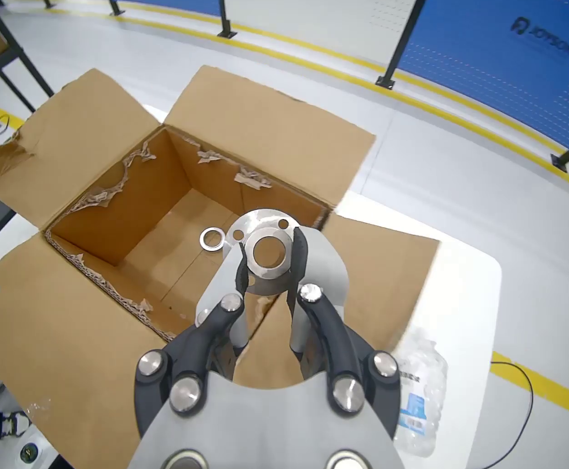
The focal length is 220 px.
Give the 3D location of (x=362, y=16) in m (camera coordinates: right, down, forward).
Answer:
(0.552, -1.544, 1.486)

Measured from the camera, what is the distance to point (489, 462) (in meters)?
0.74

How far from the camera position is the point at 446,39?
1382 mm

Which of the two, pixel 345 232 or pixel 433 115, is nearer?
pixel 345 232

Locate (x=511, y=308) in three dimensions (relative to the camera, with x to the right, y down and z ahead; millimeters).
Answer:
(1076, 356, 1014)

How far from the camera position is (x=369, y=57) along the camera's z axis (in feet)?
5.51

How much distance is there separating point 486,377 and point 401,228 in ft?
0.96

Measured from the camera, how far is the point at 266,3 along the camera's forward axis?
1628 millimetres

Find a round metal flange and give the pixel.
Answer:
(265, 255)

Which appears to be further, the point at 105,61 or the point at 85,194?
the point at 105,61

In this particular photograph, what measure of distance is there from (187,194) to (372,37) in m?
1.94

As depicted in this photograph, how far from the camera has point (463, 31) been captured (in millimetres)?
1299

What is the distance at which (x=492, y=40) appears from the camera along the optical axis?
1259 mm

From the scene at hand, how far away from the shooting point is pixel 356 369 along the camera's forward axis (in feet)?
0.21

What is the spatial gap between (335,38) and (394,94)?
0.64 metres

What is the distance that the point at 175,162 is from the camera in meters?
0.41

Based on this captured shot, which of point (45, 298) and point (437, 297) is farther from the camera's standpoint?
point (437, 297)

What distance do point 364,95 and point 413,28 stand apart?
0.51m
